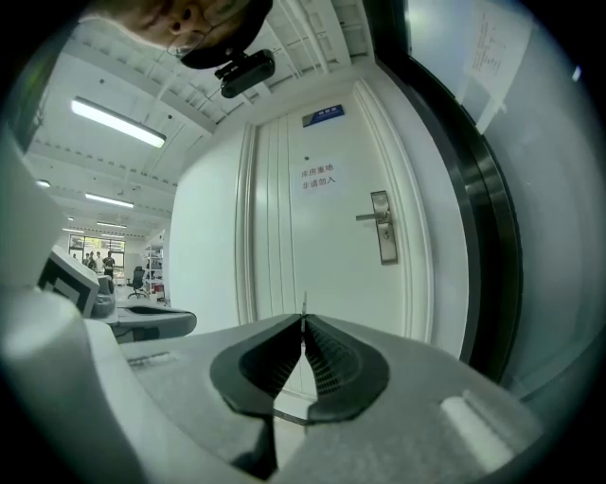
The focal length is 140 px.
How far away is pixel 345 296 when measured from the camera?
609mm

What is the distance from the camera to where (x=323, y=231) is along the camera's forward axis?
2.249 ft

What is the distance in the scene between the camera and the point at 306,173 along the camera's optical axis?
29.78 inches

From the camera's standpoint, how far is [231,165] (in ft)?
3.269

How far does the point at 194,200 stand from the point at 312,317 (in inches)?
64.00

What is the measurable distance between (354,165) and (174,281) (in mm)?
2014

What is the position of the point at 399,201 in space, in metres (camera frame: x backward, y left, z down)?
(-0.527, -0.408, -0.174)

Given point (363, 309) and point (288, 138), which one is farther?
point (288, 138)

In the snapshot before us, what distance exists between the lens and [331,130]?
717 millimetres

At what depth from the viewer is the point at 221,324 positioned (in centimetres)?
87.8

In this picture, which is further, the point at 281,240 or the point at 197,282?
the point at 197,282

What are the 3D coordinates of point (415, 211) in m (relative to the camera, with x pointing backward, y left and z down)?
(-0.483, -0.453, -0.127)

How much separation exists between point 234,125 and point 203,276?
1461 mm

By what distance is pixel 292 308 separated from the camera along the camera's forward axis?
707 mm

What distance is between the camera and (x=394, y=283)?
53.3 cm

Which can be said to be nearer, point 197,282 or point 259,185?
point 259,185

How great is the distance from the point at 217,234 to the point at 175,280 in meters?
0.971

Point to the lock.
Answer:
(383,227)
